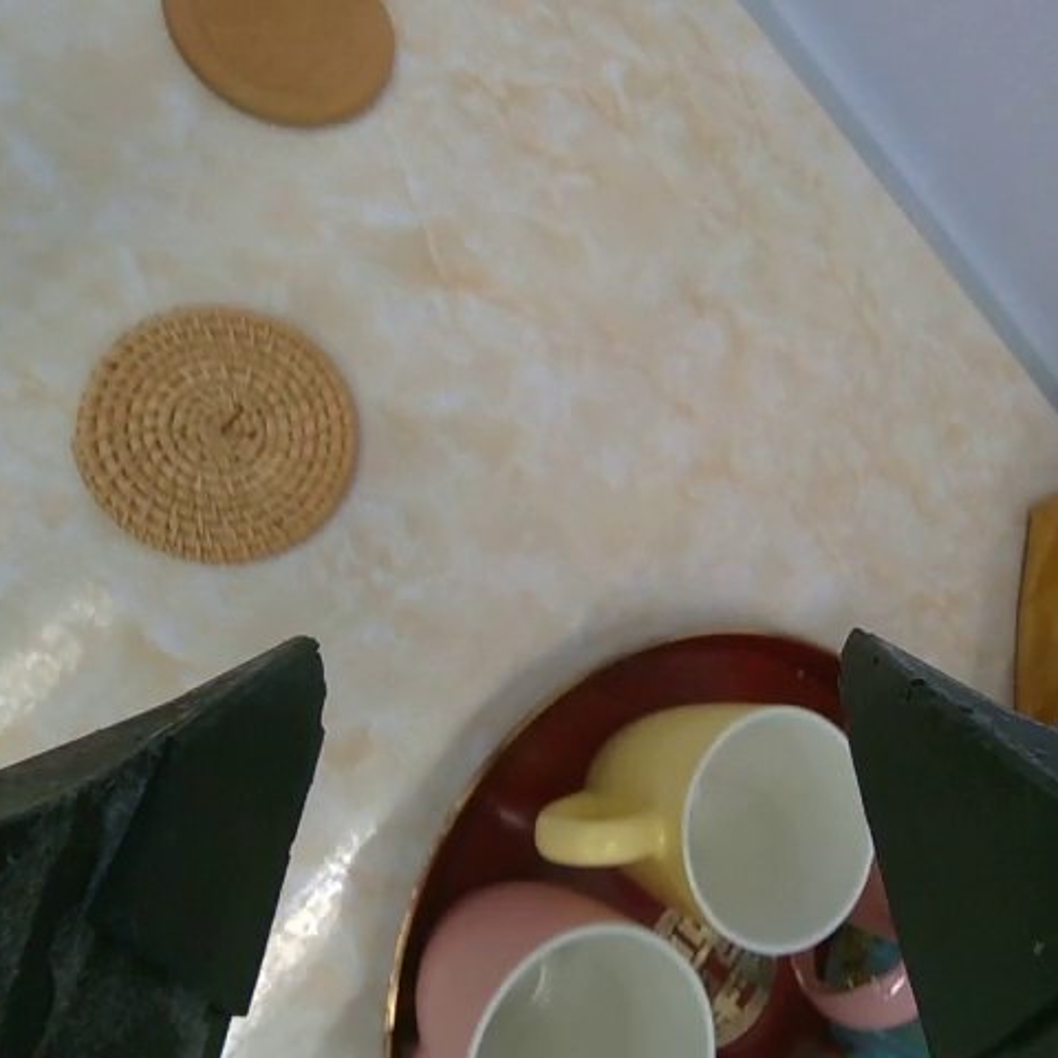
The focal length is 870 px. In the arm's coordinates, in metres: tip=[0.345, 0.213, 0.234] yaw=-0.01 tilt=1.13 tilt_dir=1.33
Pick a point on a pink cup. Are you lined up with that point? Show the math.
Pink cup: pixel (560, 981)
Where the gripper would land if lowered straight down: (349, 686)
Error right in the image ~ 0.084 m
Error up in the image ~ -0.113 m
Image right, in the arm's axes = (cos(yaw), sin(yaw)) = (cos(-0.01), sin(-0.01)) = (1.000, -0.010)
Image up, in the arm's axes = (-sin(yaw), cos(yaw)) = (0.010, 1.000)
Move = error right * image right + error up * image up = 0.084 * (1.000, -0.010) + (-0.113) * (0.010, 1.000) = (0.083, -0.114) m
Goal = tip + move = (0.345, 0.213) + (0.083, -0.114) = (0.428, 0.099) m
Distance to move = sqrt(0.083**2 + (-0.114)**2) = 0.141 m
Lined up (within 0.02 m)? 0.141 >= 0.02, so no
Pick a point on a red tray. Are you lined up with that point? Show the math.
Red tray: pixel (479, 805)
Where the gripper would land if lowered straight down: (349, 686)
Error right in the image ~ 0.051 m
Error up in the image ~ -0.046 m
Image right, in the arm's axes = (cos(yaw), sin(yaw)) = (cos(-0.01), sin(-0.01)) = (1.000, -0.010)
Image up, in the arm's axes = (-sin(yaw), cos(yaw)) = (0.010, 1.000)
Move = error right * image right + error up * image up = 0.051 * (1.000, -0.010) + (-0.046) * (0.010, 1.000) = (0.051, -0.047) m
Goal = tip + move = (0.345, 0.213) + (0.051, -0.047) = (0.396, 0.166) m
Distance to move = sqrt(0.051**2 + (-0.047)**2) = 0.069 m
Lined up (within 0.02 m)? 0.069 >= 0.02, so no
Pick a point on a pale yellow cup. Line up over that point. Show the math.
Pale yellow cup: pixel (750, 818)
Where the gripper would land if lowered straight down: (349, 686)
Error right in the image ~ 0.145 m
Error up in the image ~ -0.051 m
Image right, in the arm's axes = (cos(yaw), sin(yaw)) = (cos(-0.01), sin(-0.01)) = (1.000, -0.010)
Image up, in the arm's axes = (-sin(yaw), cos(yaw)) = (0.010, 1.000)
Move = error right * image right + error up * image up = 0.145 * (1.000, -0.010) + (-0.051) * (0.010, 1.000) = (0.144, -0.052) m
Goal = tip + move = (0.345, 0.213) + (0.144, -0.052) = (0.489, 0.161) m
Distance to move = sqrt(0.144**2 + (-0.052)**2) = 0.153 m
Lined up before the move (within 0.02 m)? 0.153 >= 0.02, so no
